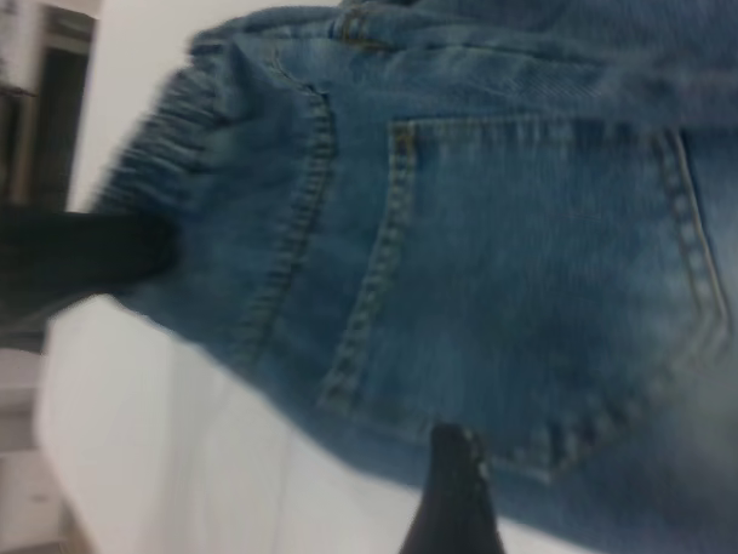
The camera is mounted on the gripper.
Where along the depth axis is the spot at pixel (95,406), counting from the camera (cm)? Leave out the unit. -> 63.1
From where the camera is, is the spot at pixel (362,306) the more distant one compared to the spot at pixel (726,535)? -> Yes.
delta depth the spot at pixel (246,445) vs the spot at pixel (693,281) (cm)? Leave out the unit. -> 21.9
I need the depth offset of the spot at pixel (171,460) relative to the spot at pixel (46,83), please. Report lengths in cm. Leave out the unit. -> -106.2
